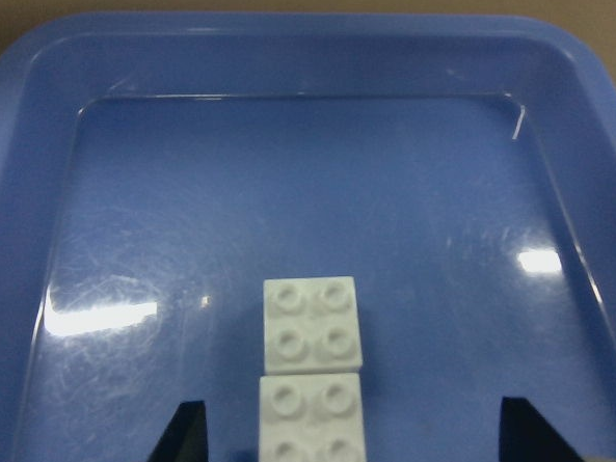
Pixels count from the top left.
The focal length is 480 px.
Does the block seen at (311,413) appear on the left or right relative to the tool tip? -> left
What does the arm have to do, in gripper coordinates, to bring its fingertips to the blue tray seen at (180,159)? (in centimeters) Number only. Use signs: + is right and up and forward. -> -7.2, 8.6, 6.6
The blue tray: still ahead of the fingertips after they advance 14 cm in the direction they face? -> No
